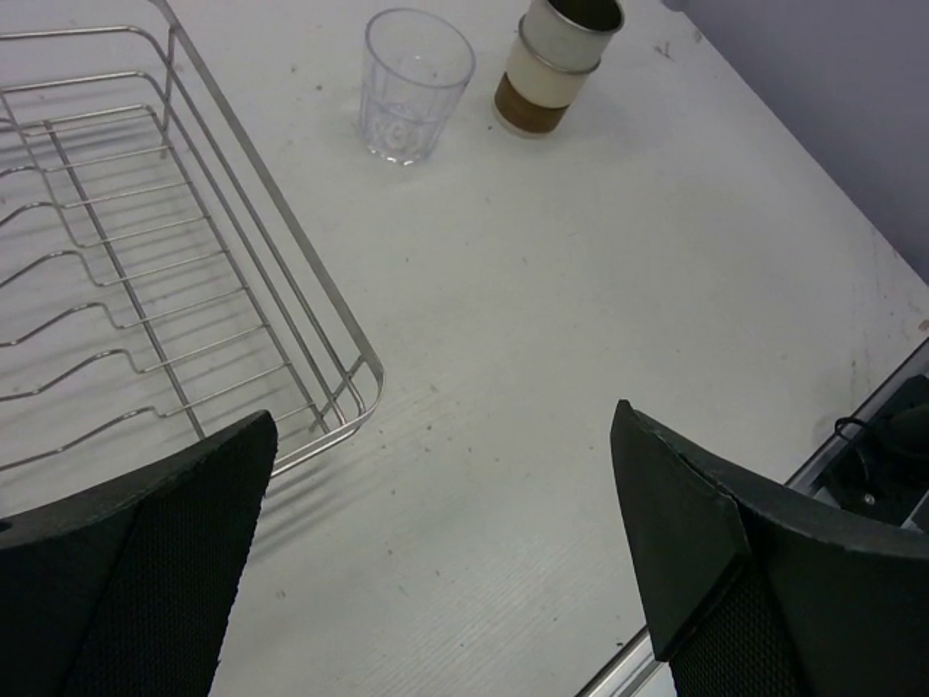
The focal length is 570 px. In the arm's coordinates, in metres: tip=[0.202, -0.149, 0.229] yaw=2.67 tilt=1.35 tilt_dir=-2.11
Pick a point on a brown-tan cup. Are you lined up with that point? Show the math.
Brown-tan cup: at (559, 66)
Going straight down, the gripper lands at: (344, 564)
Offset right in the image ~ 0.124 m
Offset up in the image ~ 0.381 m
Image right, in the arm's axes = (cos(yaw), sin(yaw)) = (cos(2.67), sin(2.67)) = (-0.891, 0.454)
Image up, in the arm's axes = (-sin(yaw), cos(yaw)) = (-0.454, -0.891)
Move = offset right * image right + offset up * image up = 0.124 * (-0.891, 0.454) + 0.381 * (-0.454, -0.891) = (-0.283, -0.283) m
Goal = tip + move = (0.202, -0.149) + (-0.283, -0.283) = (-0.081, -0.432) m
Length of the move = sqrt((-0.283)**2 + (-0.283)**2) = 0.400 m
Lined up (within 0.02 m)? 0.400 >= 0.02, so no
